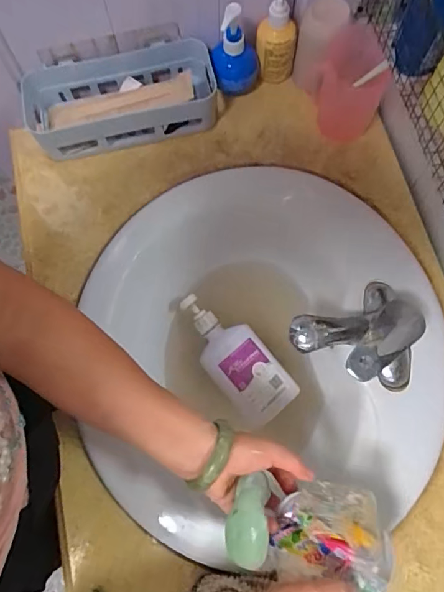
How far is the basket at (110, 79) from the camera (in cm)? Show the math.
Edge pixels: (23, 121), (215, 80)
True size ≈ 26.5 cm
Apparent size = √((215 − 23)² + (121 − 80)²) = 196 px
Focal length ≈ 460 px
Depth = focal length × true size / apparent size = 460 × 26.5 / 196 = 62.2 cm
